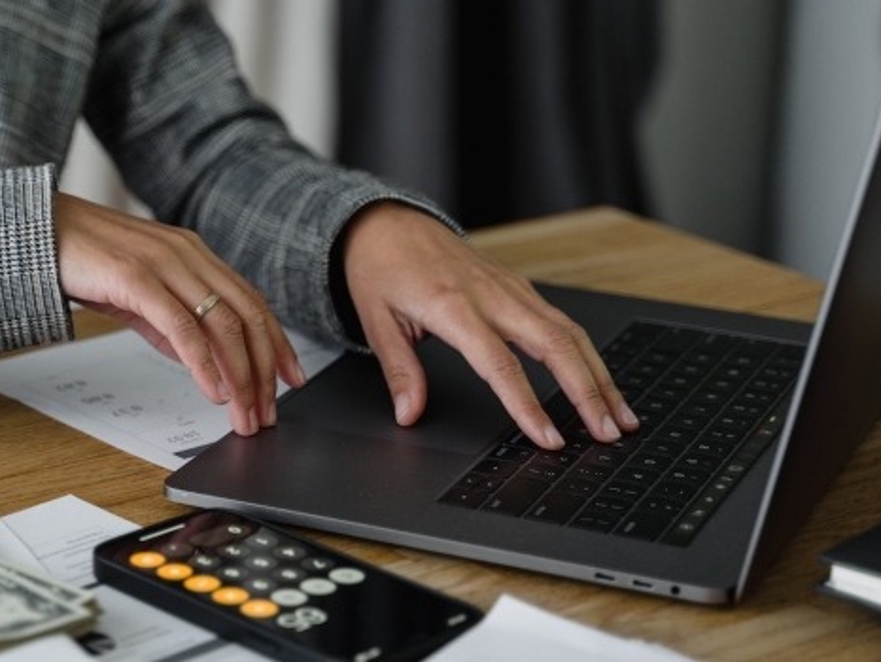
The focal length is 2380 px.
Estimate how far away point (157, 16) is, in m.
1.353
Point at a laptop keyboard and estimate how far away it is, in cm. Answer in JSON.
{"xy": [668, 447], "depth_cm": 100.0}
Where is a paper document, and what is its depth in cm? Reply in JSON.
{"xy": [123, 394], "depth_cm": 112.4}
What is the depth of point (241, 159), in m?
1.308
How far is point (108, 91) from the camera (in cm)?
138.3
